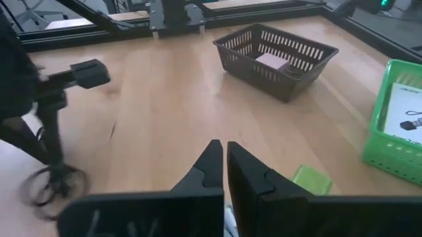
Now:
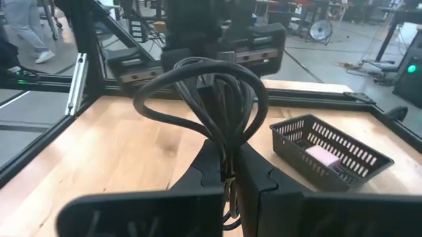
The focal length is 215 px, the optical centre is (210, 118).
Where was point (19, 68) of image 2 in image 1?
out of view
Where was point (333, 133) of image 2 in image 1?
[281, 37]
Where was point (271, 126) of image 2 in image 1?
[214, 42]
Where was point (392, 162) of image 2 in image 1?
[336, 50]
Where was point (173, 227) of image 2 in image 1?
on the gripper
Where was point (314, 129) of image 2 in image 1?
[263, 38]
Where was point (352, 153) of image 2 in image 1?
[301, 52]
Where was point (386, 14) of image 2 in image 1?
out of view
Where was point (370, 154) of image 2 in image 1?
[317, 49]
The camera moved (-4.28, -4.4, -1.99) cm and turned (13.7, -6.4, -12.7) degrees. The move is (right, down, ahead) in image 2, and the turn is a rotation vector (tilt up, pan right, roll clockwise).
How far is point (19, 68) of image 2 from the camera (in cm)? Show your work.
Same point in image 1: out of view, so can't triangulate
Depth ≈ 54.3 cm
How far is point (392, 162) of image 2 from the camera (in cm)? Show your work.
Same point in image 1: (336, 50)
Lens distortion: small
Without the rotation = (336, 50) rotated by (-13.7, 6.4, 12.7) degrees = (373, 133)
Shift in y = 133 - 162 = -29 px
Pixels from centre = 133 - 118 = 15 px
Depth = (focal length × move down - pixels from centre × move ahead) / shift = (215 × (-4.4) - 15 × (-1.99)) / (-29) = (-946 - (-29.85)) / (-29) = -916.15 / (-29) = 31.6 cm
